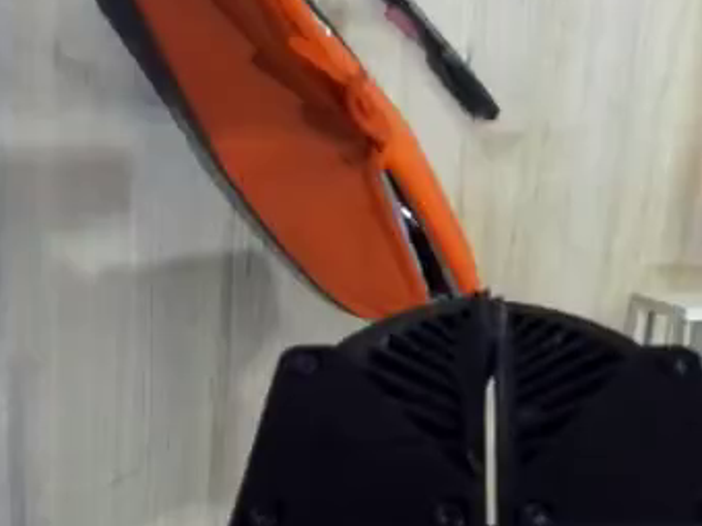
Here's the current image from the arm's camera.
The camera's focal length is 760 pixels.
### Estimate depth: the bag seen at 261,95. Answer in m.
0.317 meters.

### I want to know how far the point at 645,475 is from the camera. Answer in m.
0.126 meters.

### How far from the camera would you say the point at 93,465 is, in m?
0.393 meters.

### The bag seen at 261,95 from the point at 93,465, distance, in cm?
20.1 centimeters.

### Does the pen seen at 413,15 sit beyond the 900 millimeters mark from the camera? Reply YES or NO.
NO.

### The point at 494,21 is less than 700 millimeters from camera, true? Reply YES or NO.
YES.

